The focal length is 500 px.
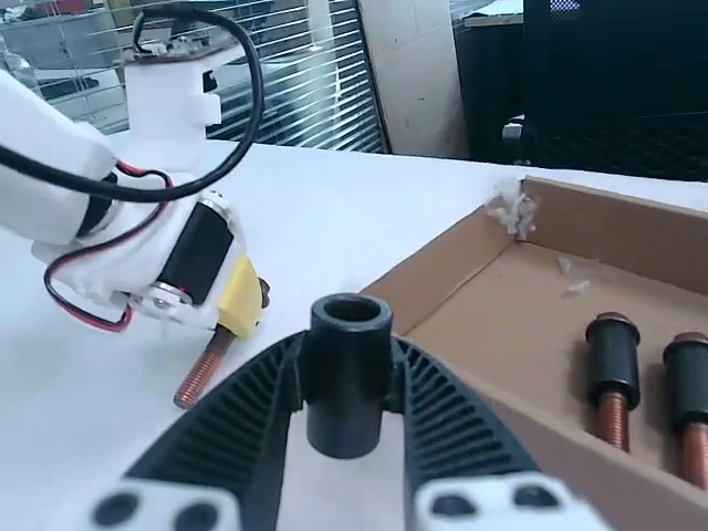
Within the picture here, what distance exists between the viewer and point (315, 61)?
1008 mm

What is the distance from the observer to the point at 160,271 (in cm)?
16.9

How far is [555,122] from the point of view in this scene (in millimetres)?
580

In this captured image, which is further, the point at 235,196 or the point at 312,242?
the point at 235,196

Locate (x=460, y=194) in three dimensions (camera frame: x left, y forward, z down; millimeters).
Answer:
(-69, 361, -52)

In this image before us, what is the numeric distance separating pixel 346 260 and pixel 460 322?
10.3 centimetres

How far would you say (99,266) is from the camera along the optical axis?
0.538 ft

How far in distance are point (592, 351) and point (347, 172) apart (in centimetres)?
28.3

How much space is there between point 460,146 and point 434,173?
0.83 m

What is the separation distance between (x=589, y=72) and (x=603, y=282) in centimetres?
38.8

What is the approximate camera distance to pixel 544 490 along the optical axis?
0.249 ft

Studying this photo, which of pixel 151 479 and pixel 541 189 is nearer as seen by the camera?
pixel 151 479

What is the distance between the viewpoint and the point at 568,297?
0.23m

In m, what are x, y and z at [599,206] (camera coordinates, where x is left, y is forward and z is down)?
(-0.111, 0.238, -0.028)

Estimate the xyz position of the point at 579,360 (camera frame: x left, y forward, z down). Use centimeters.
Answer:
(-8.7, 20.4, 3.8)

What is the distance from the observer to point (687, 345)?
0.597 ft

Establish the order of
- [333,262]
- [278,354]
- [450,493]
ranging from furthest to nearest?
1. [333,262]
2. [278,354]
3. [450,493]

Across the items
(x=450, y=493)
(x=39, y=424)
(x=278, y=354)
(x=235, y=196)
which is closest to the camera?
(x=450, y=493)

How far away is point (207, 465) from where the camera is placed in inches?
3.25

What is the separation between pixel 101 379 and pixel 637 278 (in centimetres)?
26.9

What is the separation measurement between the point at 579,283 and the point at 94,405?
0.24m

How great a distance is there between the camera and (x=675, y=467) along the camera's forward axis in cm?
16.3

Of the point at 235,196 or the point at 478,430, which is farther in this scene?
the point at 235,196
